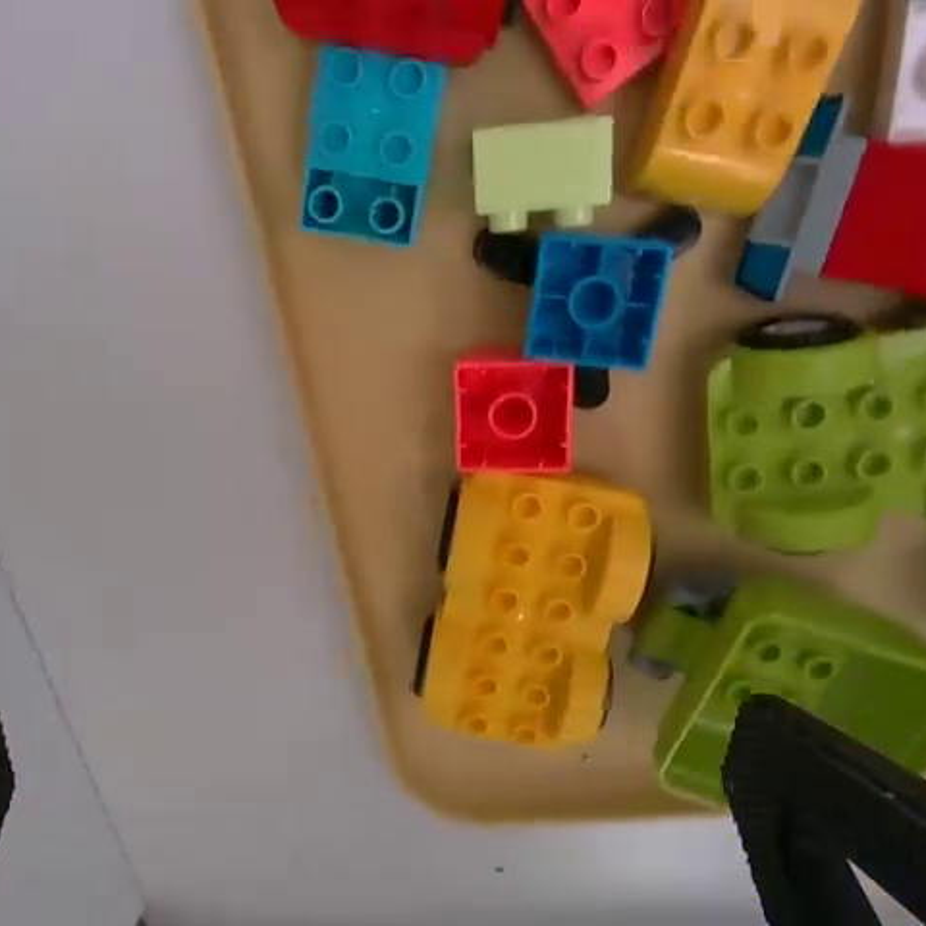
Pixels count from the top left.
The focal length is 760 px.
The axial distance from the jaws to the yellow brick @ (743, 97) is 123 mm.
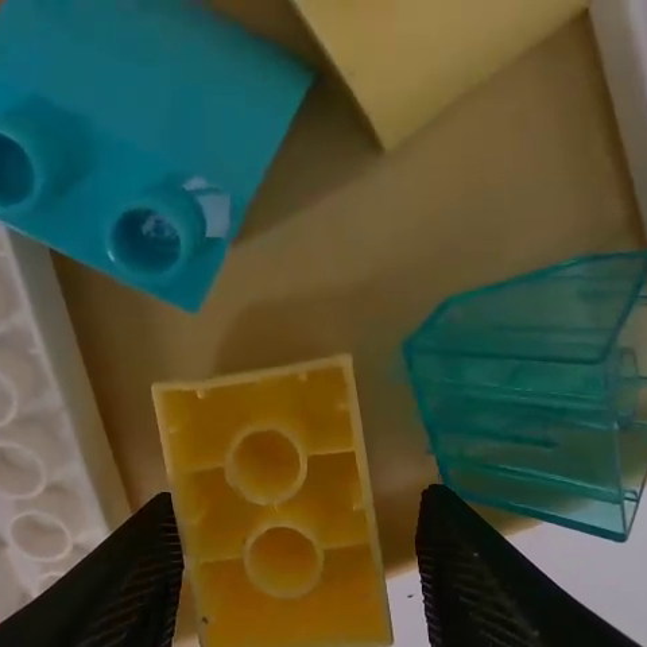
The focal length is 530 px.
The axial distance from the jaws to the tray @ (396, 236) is 16 mm.
